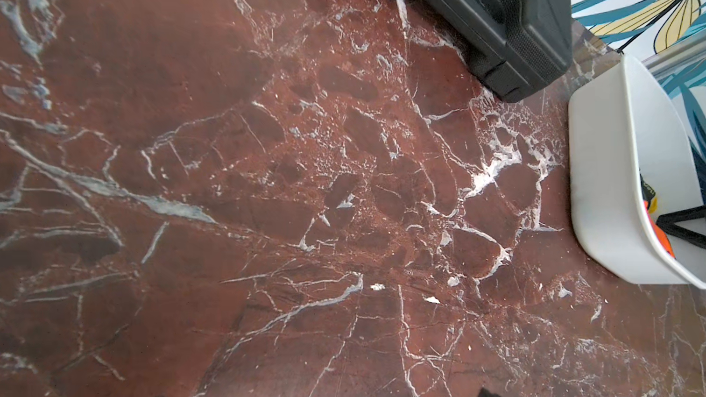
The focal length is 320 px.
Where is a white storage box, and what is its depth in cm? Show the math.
Position in the image: (629, 139)
Opposite edges: (611, 69), (651, 283)
Span in the image = sqrt((651 - 611)**2 + (283 - 69)**2) = 218 px
Actual span ~ 22.8 cm
Depth = focal length * actual span / span in the image = 320 * 22.8 / 218 = 33.5 cm
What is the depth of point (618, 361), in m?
0.329
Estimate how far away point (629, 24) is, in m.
0.547
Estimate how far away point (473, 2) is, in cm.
26.6
